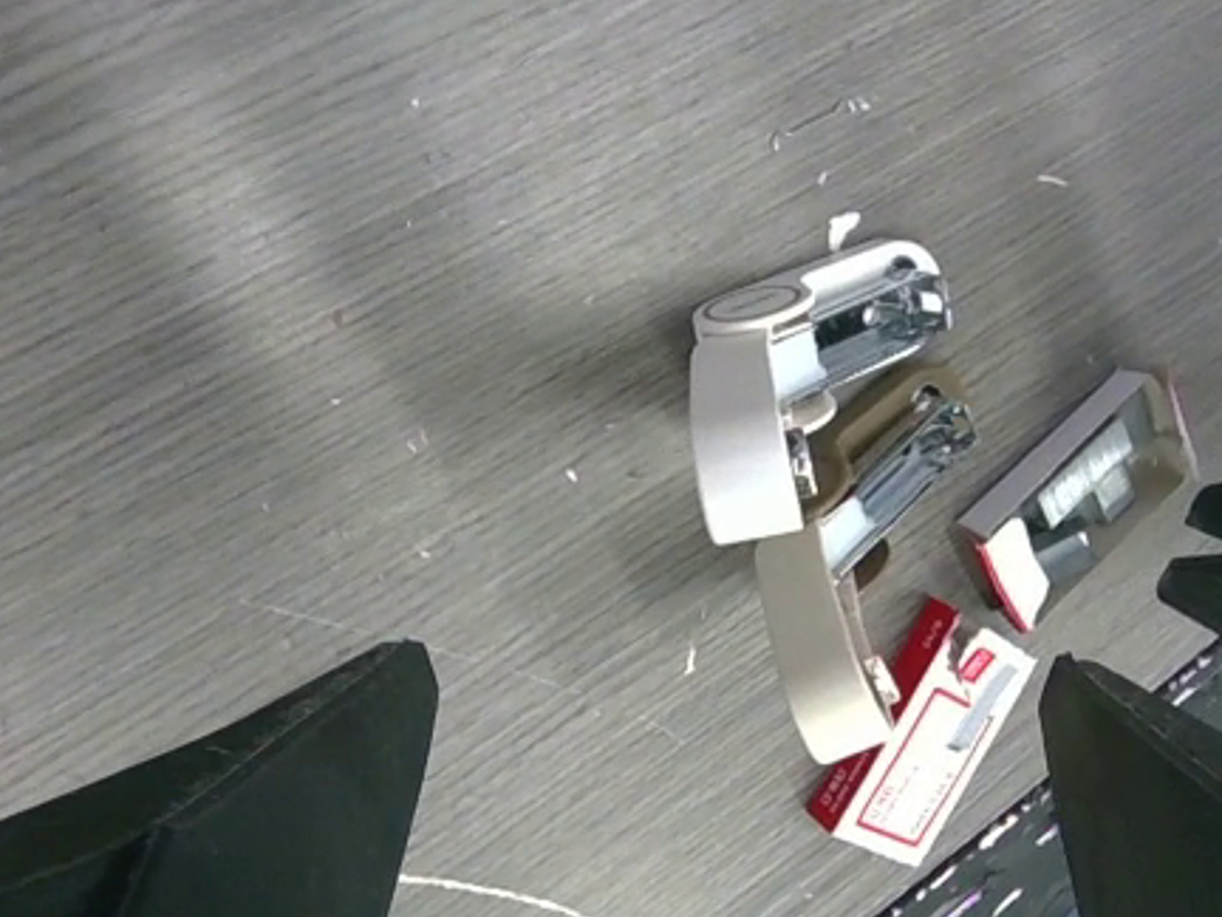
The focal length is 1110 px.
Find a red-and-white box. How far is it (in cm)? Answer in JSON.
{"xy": [883, 799], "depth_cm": 29.5}
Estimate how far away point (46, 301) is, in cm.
18.0
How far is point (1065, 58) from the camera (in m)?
0.270
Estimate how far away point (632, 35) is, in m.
0.215
